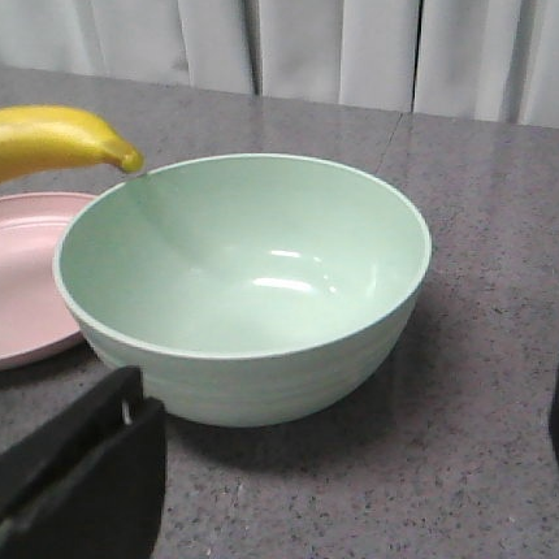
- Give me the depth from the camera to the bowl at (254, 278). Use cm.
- about 43.7 cm
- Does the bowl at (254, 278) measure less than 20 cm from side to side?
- yes
